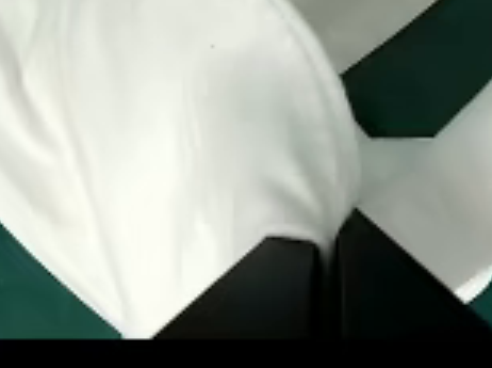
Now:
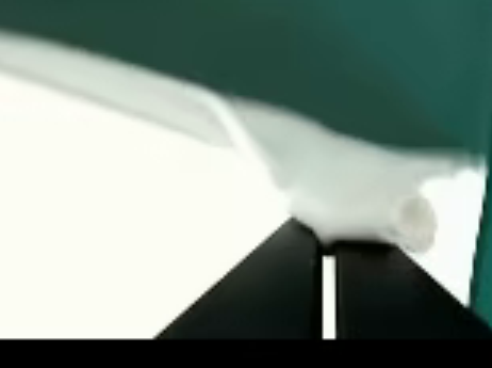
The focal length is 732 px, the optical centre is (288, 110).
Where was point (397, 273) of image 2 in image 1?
on the gripper
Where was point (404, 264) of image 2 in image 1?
on the gripper
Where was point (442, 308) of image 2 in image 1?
on the gripper
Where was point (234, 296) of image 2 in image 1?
on the gripper
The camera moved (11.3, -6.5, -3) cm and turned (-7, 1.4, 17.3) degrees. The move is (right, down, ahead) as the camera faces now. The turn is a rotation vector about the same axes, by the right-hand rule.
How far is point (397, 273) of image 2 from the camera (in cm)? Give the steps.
In image 1: it moves with the camera, so can't triangulate
Depth by eye ≈ 12.6 cm
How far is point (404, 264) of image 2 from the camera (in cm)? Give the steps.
In image 1: it moves with the camera, so can't triangulate
Depth by eye ≈ 13.0 cm
